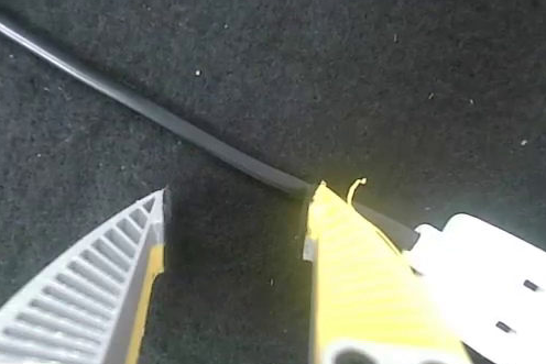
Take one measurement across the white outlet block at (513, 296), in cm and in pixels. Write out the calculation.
Real size ~ 2.9 cm
Opposite edges: (479, 353), (542, 250)
Size in the image = sqrt((542 - 479)**2 + (353 - 250)**2) = 121 px
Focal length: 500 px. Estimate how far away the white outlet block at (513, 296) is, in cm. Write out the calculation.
Depth = focal length * real size / size in the image = 500 * 2.9 / 121 = 12.0 cm
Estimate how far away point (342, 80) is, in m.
0.128
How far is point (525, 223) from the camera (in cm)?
13.5
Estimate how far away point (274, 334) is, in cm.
13.3
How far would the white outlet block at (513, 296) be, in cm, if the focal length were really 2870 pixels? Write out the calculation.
Depth = focal length * real size / size in the image = 2870 * 2.9 / 121 = 68.8 cm
